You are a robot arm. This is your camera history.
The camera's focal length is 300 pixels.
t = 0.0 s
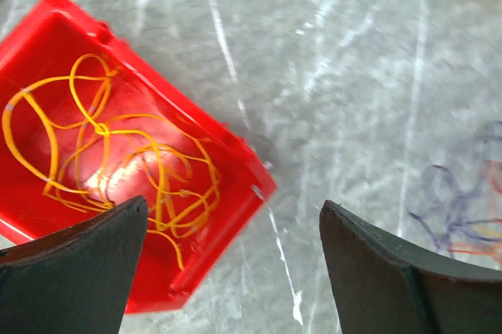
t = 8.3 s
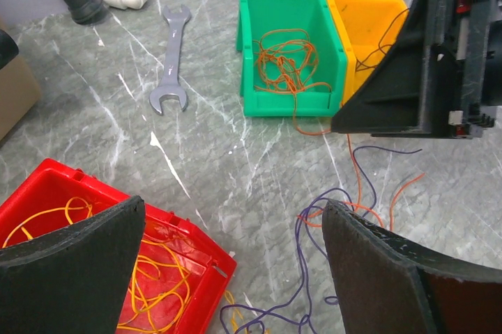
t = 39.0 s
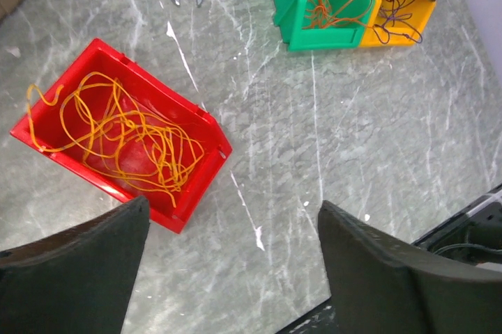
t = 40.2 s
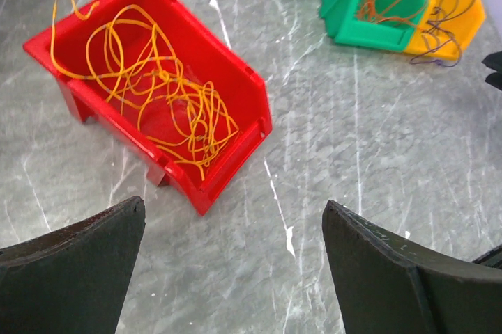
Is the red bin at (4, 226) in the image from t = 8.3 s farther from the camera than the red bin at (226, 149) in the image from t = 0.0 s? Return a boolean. True
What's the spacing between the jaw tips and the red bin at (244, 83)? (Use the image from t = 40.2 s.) Around 15.8 cm
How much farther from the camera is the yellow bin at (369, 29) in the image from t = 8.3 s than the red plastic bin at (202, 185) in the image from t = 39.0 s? 12.3 cm
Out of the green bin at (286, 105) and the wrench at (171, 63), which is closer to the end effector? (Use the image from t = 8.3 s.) The green bin
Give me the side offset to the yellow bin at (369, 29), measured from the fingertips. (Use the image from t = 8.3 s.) 19.6 cm right
